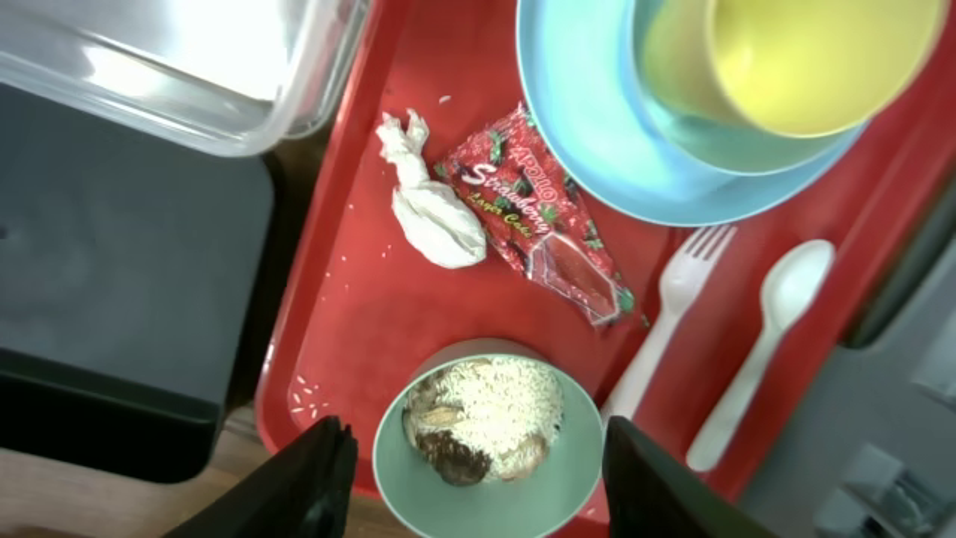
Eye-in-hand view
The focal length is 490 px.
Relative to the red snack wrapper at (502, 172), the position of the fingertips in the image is lower.
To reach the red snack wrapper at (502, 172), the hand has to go right.
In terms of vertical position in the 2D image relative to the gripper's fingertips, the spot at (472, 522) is further down.
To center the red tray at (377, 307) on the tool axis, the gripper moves 57 mm left and 65 mm down.
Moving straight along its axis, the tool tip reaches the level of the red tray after 163 mm.
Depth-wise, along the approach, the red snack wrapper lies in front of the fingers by 177 mm.
